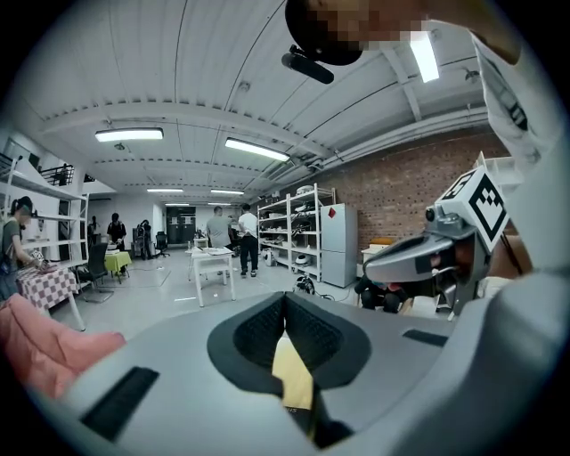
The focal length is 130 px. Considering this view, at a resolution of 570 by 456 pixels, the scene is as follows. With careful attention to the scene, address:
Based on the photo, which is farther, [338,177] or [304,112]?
[338,177]

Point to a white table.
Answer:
(214, 259)

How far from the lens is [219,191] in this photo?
14.413 feet

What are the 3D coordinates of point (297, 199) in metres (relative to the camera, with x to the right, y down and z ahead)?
(0.376, -0.667, 3.306)

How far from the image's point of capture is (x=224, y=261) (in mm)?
2132

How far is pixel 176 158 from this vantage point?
101.95 inches

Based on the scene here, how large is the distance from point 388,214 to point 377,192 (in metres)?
0.46

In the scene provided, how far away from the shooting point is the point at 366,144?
187.9 centimetres

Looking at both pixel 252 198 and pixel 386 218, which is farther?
pixel 252 198

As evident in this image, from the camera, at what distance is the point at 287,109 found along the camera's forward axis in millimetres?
1662

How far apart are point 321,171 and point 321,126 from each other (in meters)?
1.33

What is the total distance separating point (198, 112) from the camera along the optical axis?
1.34m

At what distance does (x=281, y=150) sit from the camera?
286.5 centimetres

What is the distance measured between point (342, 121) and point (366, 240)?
88.68 inches

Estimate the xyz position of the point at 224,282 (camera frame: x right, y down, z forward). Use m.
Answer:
(-1.203, 1.172, 2.542)

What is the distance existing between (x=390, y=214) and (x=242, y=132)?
306.5 cm

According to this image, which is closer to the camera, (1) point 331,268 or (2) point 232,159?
(1) point 331,268

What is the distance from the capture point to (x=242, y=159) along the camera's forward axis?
3.21 m
